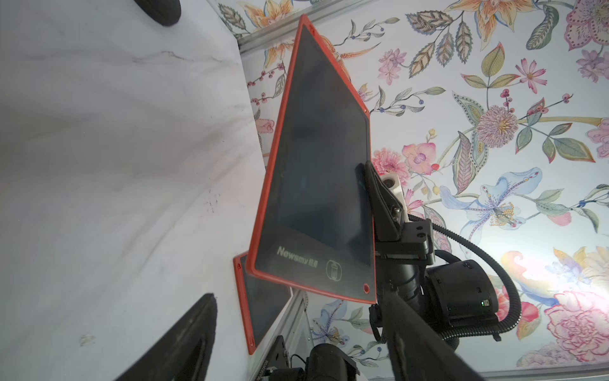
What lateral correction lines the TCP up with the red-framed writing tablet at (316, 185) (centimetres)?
right by 1.0
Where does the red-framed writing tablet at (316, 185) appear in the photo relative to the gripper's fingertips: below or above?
above
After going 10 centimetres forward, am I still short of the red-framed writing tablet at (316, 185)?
no
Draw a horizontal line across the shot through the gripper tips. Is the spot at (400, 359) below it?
yes
